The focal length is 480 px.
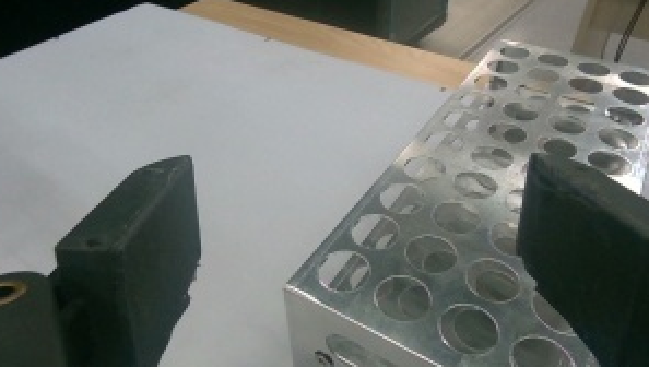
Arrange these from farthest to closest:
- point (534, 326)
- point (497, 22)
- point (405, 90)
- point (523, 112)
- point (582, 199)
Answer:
point (497, 22), point (405, 90), point (523, 112), point (534, 326), point (582, 199)

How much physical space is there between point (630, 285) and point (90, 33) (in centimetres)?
57.8

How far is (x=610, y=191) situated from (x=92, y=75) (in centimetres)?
47.0

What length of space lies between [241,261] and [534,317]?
16.6cm

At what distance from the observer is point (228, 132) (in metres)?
0.37

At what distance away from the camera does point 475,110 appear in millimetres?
255

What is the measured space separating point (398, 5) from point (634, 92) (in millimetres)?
1551

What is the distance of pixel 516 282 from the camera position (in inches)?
6.58

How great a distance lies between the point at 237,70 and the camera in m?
0.45

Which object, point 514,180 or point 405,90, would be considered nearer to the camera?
point 514,180

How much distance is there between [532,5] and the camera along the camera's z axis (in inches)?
98.08

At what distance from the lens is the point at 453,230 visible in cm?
18.7

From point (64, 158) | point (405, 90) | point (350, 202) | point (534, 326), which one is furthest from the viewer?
point (405, 90)

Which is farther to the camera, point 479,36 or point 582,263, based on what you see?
point 479,36

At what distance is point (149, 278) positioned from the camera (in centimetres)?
7.8

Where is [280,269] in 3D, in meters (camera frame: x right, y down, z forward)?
(-0.025, 0.049, 0.269)

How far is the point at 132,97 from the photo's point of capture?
1.371 ft

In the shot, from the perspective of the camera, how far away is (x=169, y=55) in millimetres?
479

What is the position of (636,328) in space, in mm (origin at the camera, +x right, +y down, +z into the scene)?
(47, 22, 70)

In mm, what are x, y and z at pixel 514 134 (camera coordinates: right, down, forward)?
(95, -25, 237)

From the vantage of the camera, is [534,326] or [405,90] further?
[405,90]

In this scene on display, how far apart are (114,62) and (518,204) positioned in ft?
1.38

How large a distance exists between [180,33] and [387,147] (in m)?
0.30
